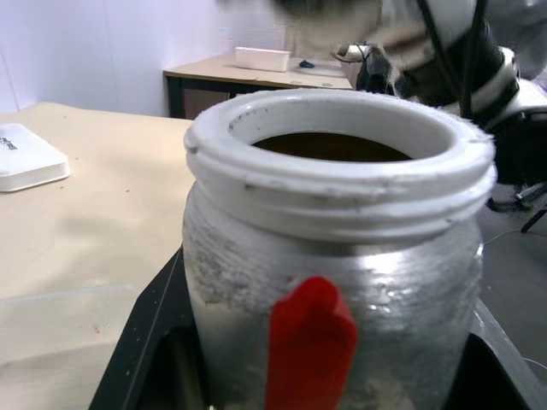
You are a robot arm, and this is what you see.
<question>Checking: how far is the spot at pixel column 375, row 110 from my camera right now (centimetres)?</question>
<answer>6.6 cm</answer>
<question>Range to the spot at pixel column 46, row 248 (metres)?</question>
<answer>0.299 m</answer>
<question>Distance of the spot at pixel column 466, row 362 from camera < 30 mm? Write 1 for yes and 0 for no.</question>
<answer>0</answer>
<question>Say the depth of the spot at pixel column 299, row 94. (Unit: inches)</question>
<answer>2.6 in</answer>
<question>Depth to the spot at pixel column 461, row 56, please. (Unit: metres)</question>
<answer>0.207 m</answer>
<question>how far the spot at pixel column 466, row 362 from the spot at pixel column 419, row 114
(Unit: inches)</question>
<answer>1.9 in</answer>
